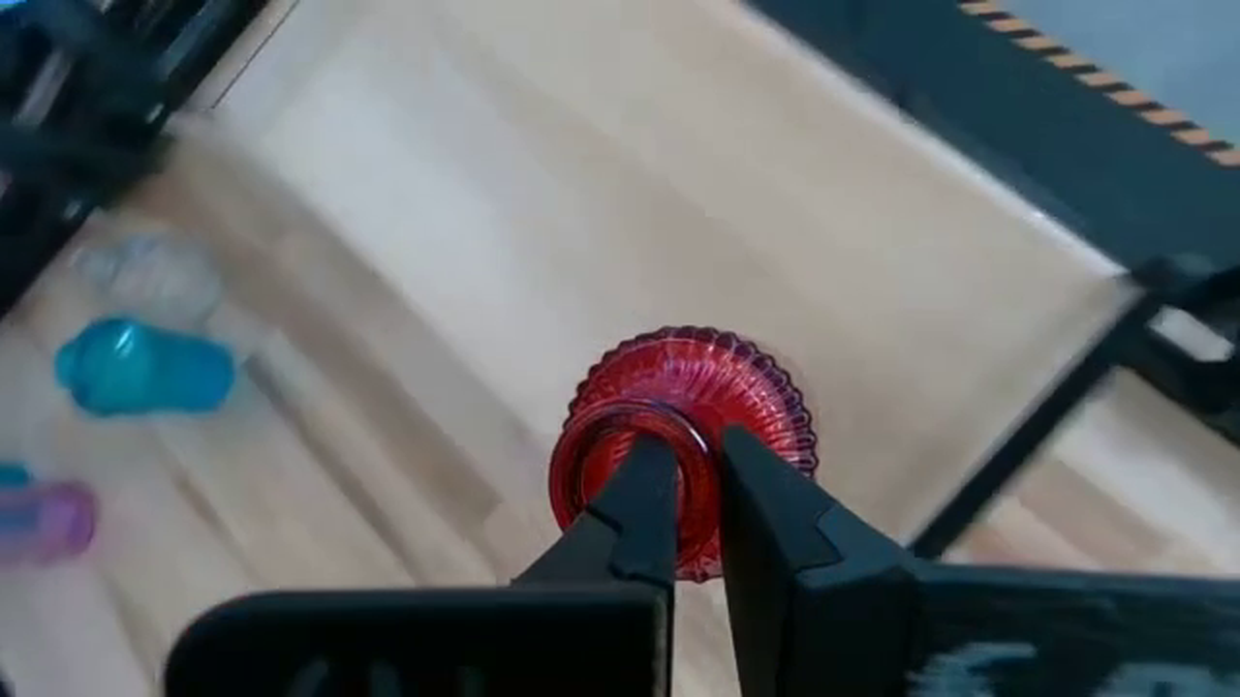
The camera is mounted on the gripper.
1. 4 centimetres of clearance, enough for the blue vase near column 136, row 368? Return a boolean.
false
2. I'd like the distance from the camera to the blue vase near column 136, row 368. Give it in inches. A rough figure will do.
17 inches
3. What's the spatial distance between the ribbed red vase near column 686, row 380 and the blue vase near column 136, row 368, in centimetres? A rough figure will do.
45 centimetres
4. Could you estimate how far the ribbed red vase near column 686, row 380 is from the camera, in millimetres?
137 millimetres
